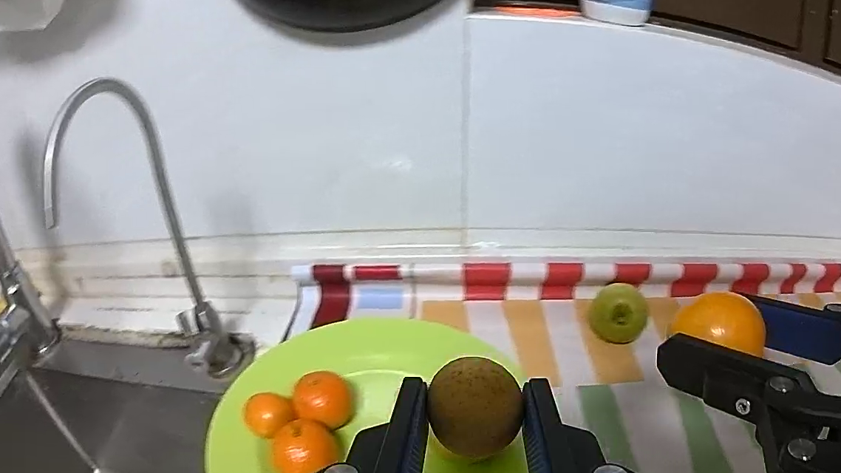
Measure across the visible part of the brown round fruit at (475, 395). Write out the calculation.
True size ≈ 2.8 cm
Endpoints: (475, 356), (475, 460)
Apparent size = 460 − 356 = 104 px
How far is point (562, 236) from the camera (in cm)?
40.9
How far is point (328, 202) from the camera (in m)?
0.381
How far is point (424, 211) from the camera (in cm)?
39.0
